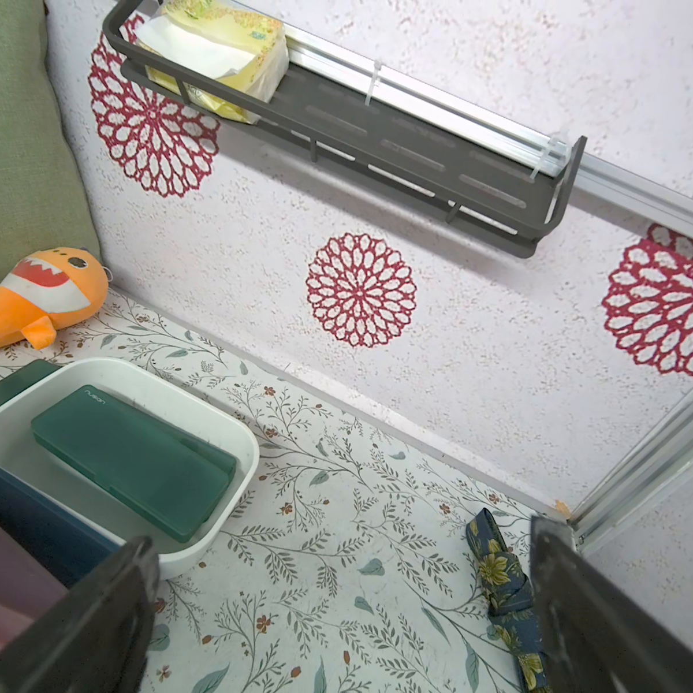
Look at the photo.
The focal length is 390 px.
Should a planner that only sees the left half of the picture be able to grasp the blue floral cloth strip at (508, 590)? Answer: no
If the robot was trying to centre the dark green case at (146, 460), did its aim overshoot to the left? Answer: no
